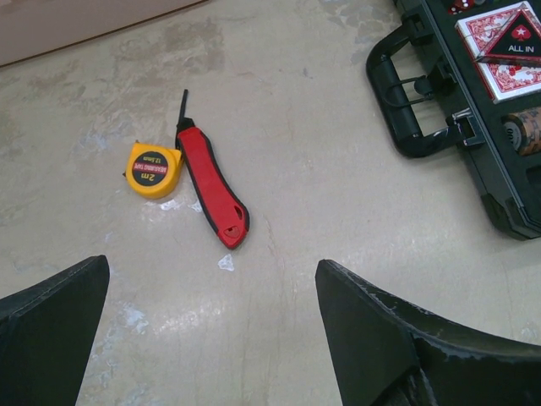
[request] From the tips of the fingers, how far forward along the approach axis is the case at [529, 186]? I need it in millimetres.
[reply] 136 millimetres
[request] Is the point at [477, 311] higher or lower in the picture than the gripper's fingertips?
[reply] lower
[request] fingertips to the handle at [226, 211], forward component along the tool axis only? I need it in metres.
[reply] 0.159 metres
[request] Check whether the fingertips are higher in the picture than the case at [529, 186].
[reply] no
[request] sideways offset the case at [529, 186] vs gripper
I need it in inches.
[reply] 10.3 inches to the right
